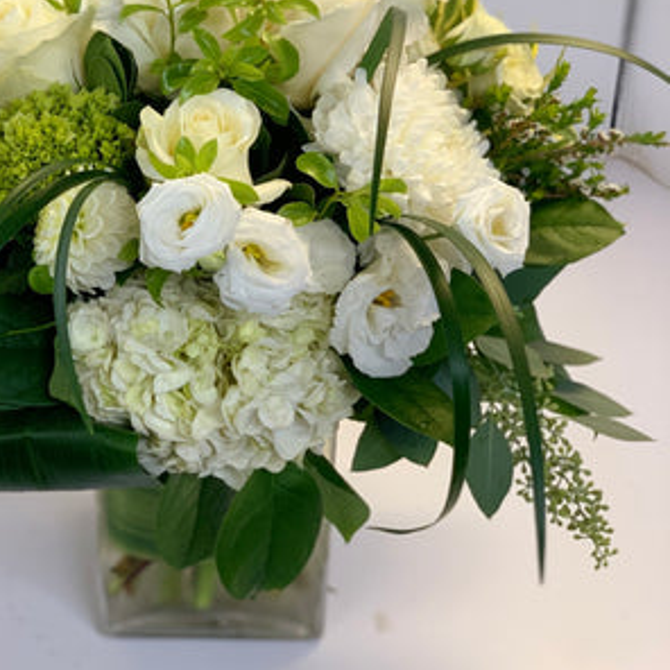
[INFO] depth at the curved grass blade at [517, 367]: 94 cm.
